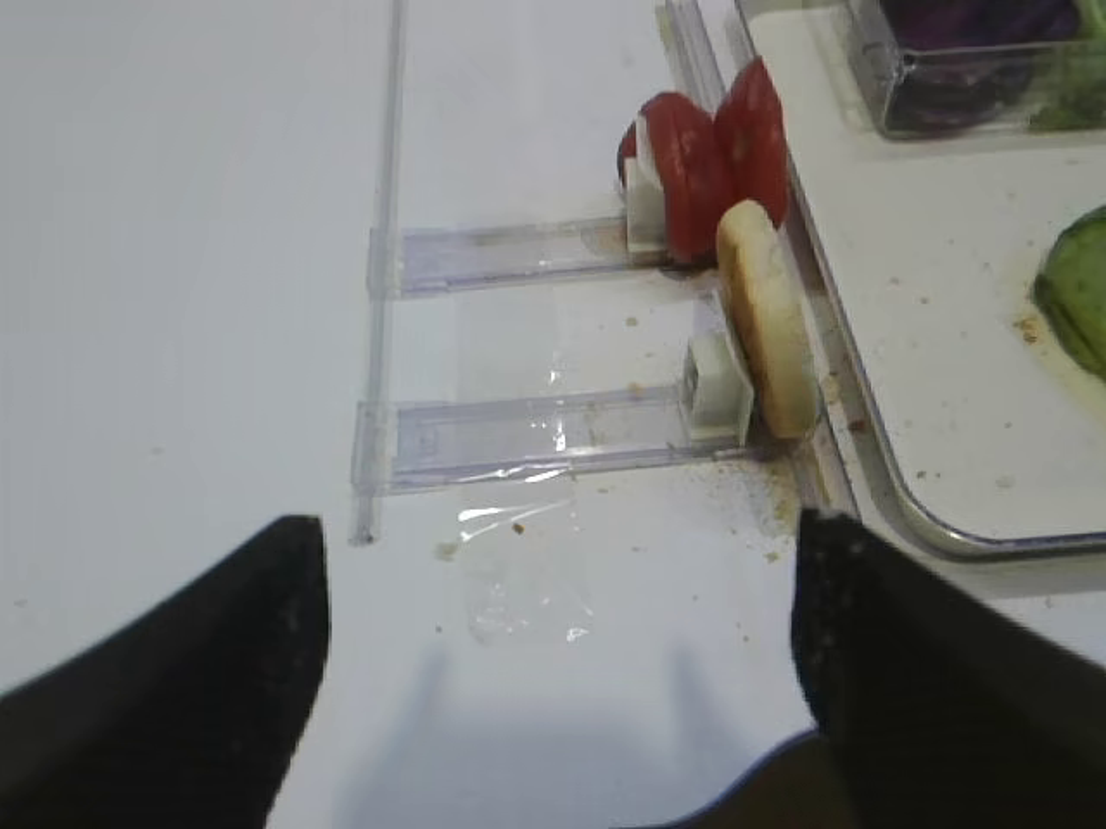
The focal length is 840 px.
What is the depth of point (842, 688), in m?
0.103
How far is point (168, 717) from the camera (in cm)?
7.5
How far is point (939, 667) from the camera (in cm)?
8.0
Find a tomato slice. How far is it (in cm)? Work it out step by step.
Position in the image: (750, 113)
Edge pixels: (720, 147), (785, 140)
Size in pixels = sqrt((785 - 720)^2 + (147 - 140)^2) = 65 px
Actual size: about 2.9 cm
Depth = focal length * actual size / size in pixels = 840 * 2.9 / 65 = 37.5 cm
